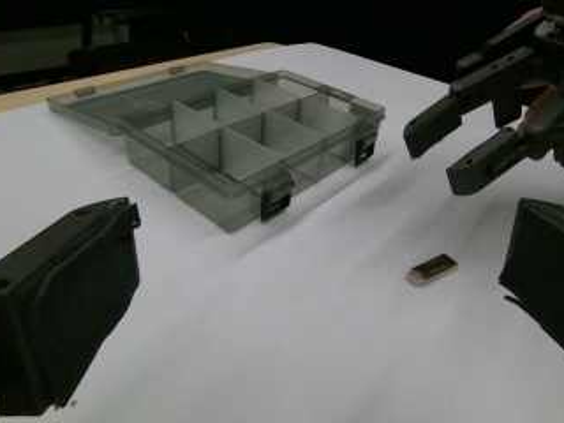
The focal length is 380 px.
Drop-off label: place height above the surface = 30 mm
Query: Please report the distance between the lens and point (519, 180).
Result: 35.3 cm
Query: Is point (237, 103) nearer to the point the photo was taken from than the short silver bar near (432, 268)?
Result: No
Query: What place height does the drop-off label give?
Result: The label gives a place height of 30 mm above the surface.
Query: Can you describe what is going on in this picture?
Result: An open, see-through grey plastic box with dividers sits on a white surface, with its lid folded back. A small metallic item lies on the surface in front of it. Dark gripper parts reach in from the left and right sides, and the background is dark.
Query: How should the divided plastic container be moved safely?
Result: Close and latch the lid first, then lift it by the solid outer walls rather than by the lid.
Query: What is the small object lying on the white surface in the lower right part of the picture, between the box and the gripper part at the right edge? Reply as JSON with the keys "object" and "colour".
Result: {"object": "small flat metallic item that looks like a USB stick", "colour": "silver and dark brown"}
